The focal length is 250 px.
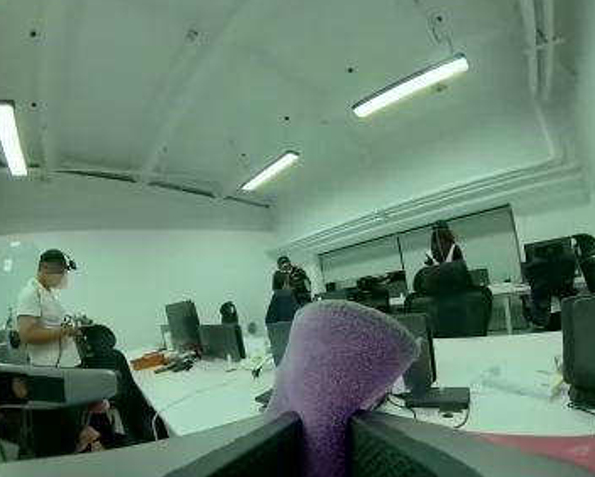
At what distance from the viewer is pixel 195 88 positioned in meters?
2.547

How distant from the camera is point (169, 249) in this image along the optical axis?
413.1cm

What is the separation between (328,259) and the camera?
17.020ft

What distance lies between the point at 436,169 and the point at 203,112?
3.102m

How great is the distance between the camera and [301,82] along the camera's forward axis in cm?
285.2

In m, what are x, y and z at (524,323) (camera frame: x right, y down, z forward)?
(2.862, 0.979, 2.358)

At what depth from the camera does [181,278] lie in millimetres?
4086

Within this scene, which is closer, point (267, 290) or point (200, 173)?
point (200, 173)

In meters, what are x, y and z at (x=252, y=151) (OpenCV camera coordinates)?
(-0.720, -1.394, 4.095)

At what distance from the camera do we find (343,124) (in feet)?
11.686

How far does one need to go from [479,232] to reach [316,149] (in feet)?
9.153

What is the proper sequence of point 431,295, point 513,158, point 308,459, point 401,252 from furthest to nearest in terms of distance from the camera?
point 401,252, point 513,158, point 431,295, point 308,459

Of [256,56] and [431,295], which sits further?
[256,56]

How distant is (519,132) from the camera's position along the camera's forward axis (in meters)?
2.329

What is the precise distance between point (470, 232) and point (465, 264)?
2.597 meters

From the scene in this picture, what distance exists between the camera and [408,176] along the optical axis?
345.4cm

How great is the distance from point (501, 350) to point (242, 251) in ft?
15.401

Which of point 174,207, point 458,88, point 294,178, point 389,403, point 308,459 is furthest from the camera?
point 294,178

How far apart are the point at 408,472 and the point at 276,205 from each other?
18.852ft

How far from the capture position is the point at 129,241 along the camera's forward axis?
3.740 metres

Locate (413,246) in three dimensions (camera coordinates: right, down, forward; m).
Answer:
(1.858, 0.084, 3.868)

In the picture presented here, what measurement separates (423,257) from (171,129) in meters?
3.989

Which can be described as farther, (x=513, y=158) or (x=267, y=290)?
(x=267, y=290)
